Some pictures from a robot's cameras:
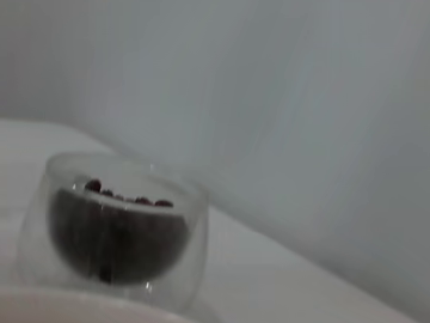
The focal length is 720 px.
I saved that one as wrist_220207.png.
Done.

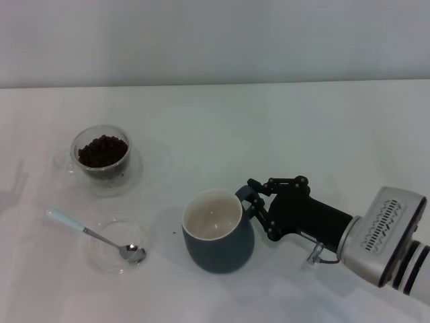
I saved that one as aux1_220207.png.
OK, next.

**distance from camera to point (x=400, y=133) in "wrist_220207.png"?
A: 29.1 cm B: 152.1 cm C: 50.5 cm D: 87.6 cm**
C: 50.5 cm

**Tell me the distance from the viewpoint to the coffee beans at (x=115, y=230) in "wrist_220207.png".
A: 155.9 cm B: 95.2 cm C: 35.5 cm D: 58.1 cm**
C: 35.5 cm

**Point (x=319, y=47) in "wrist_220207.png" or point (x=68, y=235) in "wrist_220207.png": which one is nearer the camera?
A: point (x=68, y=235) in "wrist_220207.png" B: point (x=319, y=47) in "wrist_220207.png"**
A: point (x=68, y=235) in "wrist_220207.png"

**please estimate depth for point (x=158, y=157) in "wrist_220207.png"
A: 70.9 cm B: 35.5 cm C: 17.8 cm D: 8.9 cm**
A: 70.9 cm

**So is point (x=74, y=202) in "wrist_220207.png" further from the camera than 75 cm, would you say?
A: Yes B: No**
B: No

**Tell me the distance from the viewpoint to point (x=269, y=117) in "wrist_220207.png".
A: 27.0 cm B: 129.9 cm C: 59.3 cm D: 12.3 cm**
C: 59.3 cm

